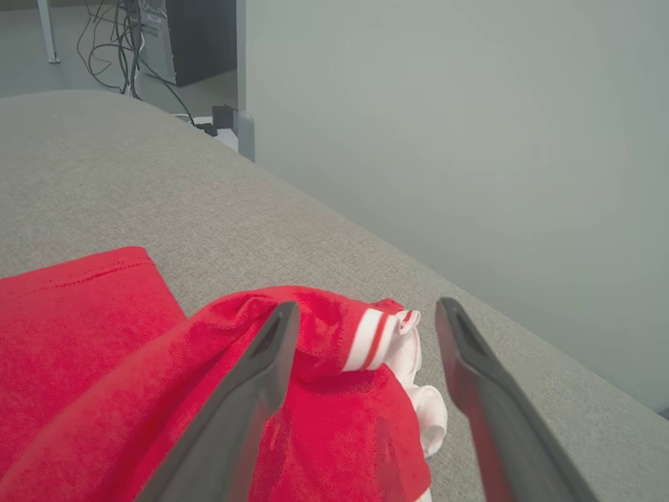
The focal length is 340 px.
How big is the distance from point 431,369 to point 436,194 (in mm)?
337

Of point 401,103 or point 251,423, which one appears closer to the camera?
point 251,423

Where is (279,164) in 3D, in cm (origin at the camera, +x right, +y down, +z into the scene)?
(-10.9, -17.1, 69.1)

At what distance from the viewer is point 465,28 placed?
1.261 feet

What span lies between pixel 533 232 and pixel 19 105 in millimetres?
599

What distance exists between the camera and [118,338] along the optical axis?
193 mm

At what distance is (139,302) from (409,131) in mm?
407

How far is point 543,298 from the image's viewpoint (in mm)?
473

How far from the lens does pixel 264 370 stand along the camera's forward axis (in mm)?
78

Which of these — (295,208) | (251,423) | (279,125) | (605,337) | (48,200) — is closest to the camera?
(251,423)

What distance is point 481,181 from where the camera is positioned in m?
0.455

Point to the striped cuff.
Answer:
(366, 338)

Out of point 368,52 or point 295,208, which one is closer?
point 295,208

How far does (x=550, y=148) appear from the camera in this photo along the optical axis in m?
0.386

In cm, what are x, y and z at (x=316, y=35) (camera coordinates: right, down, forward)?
(-2.6, -31.9, 50.6)

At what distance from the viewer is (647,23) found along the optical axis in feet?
0.948

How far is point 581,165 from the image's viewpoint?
374 millimetres

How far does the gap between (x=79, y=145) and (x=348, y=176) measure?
0.374m
